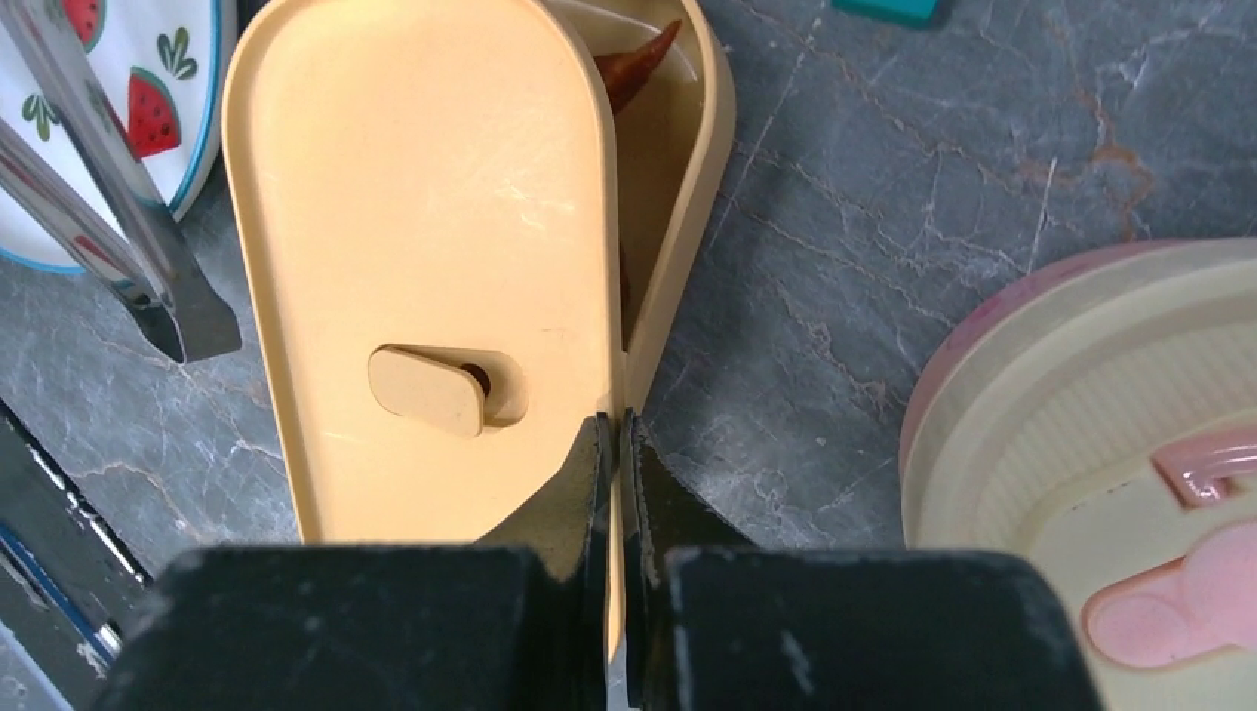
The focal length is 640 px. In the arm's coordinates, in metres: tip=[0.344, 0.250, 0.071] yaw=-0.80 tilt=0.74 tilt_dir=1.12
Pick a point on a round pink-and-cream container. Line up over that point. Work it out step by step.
Round pink-and-cream container: pixel (1079, 440)
Where the gripper would land: (677, 372)
Gap right in the picture ≈ 0.093 m
Gap up in the picture ≈ 0.007 m (as if seen from straight overhead; perspective puts the point's pixel below the landing spot)
Picture right, in the arm's axes = (cos(yaw), sin(yaw)) = (cos(-0.80), sin(-0.80)) = (0.697, -0.717)
Picture up, in the arm's axes = (-sin(yaw), cos(yaw)) = (0.717, 0.697)
Move = gap right × picture right + gap up × picture up = 0.093 × (0.697, -0.717) + 0.007 × (0.717, 0.697) = (0.070, -0.062) m
Target = tip + move = (0.344, 0.250) + (0.070, -0.062) = (0.414, 0.188) m
Length of the move = √(0.070² + (-0.062)²) = 0.094 m
Lined up already (within 0.02 m)? 0.094 ≥ 0.02, so no
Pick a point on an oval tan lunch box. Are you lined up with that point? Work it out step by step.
Oval tan lunch box: pixel (442, 181)
Where the gripper would land: (677, 372)
Gap right in the picture ≈ -0.043 m
Gap up in the picture ≈ 0.057 m
Picture right, in the arm's axes = (cos(yaw), sin(yaw)) = (cos(-0.80), sin(-0.80)) = (0.697, -0.717)
Picture up, in the arm's axes = (-sin(yaw), cos(yaw)) = (0.717, 0.697)
Move = gap right × picture right + gap up × picture up = -0.043 × (0.697, -0.717) + 0.057 × (0.717, 0.697) = (0.011, 0.071) m
Target = tip + move = (0.344, 0.250) + (0.011, 0.071) = (0.355, 0.321) m
Length of the move = √(0.011² + 0.071²) = 0.072 m
Lined up (within 0.02 m)? 0.072 ≥ 0.02, so no
